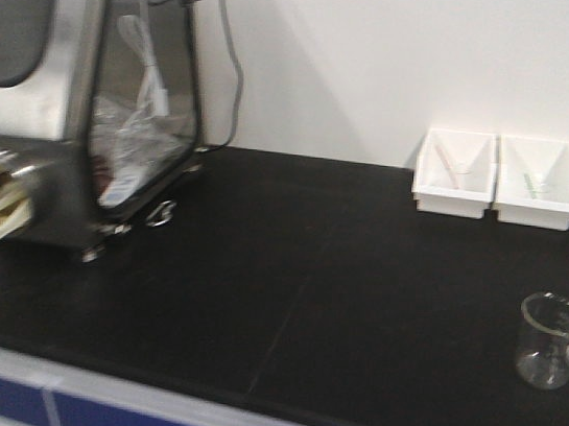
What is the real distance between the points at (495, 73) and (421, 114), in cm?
18.7
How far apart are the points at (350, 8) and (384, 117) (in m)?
0.262
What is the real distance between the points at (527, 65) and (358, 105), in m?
0.391
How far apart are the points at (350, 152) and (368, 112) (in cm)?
12.0
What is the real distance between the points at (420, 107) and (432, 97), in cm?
3.6
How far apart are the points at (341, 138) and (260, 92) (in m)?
0.238
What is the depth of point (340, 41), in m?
1.196
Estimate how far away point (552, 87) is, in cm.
112.1
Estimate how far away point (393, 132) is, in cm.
124.6
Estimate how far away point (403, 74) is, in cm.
118.5
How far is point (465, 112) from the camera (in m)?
1.179
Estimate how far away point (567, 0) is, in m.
1.042
